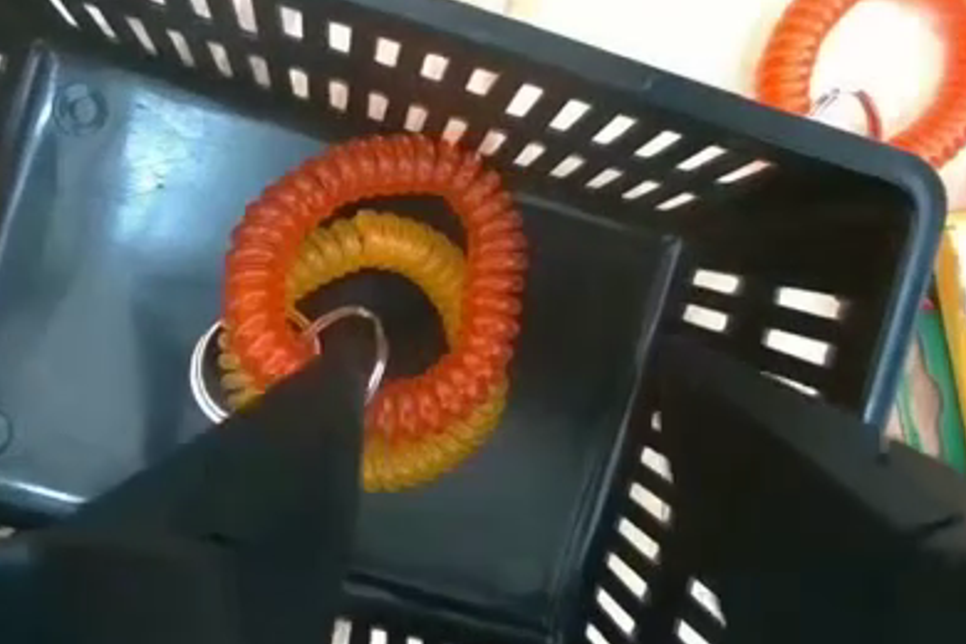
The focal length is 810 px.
Q: To tow the orange coil at (890, 40) closer to the centre of the photo, which side of it should the rope be tied to, left or right?
A: left
Q: Which way should the camera pan to push the orange coil at (890, 40) out of the frame as quickly as possible: left or right?
A: left
